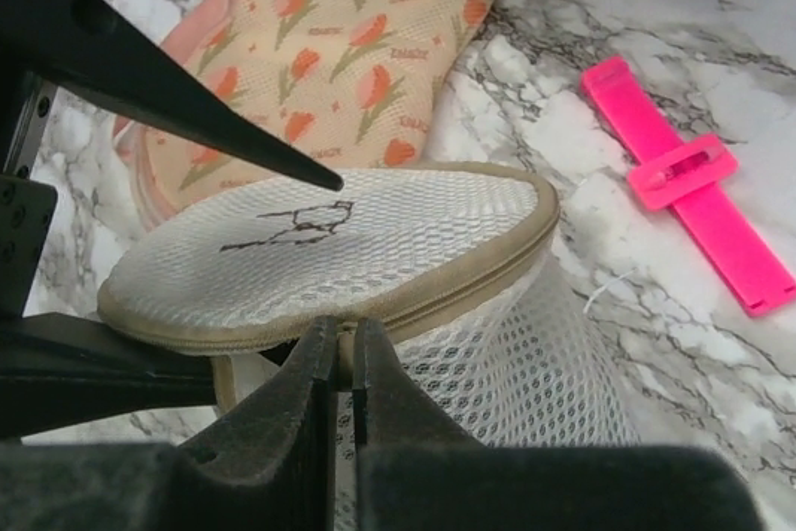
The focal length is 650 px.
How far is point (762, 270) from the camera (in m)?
0.301
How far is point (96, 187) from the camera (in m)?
0.437
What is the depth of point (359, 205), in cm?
20.7
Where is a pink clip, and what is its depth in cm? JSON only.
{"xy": [681, 169], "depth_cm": 32.3}
